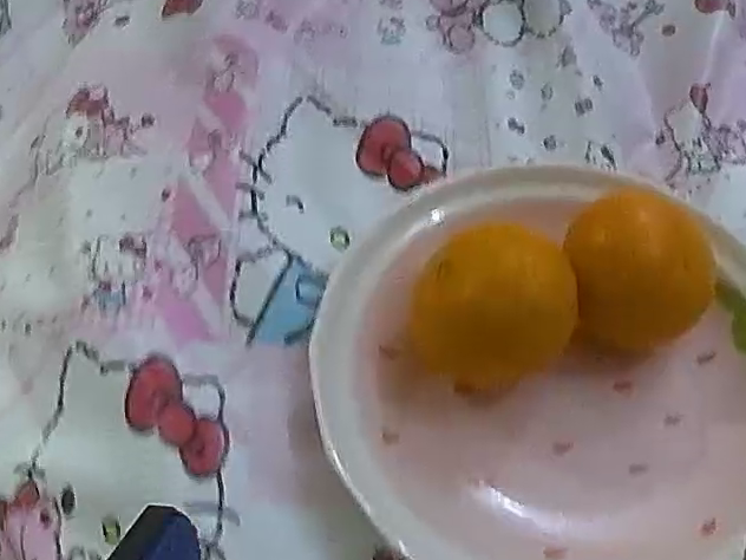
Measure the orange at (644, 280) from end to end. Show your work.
True size ≈ 6.3 cm
Endpoints: (625, 187), (658, 346)
Size in pixels = sqrt((658 - 625)^2 + (346 - 187)^2) = 162 px
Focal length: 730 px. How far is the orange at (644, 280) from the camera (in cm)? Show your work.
Distance from the camera = focal length * true size / size in pixels = 730 * 6.3 / 162 = 28.4 cm
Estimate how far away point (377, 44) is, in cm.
36.4
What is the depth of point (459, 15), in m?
0.380
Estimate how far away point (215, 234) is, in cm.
28.0
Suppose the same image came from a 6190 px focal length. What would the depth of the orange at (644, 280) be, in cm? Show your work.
Distance from the camera = focal length * true size / size in pixels = 6190 * 6.3 / 162 = 240.7 cm
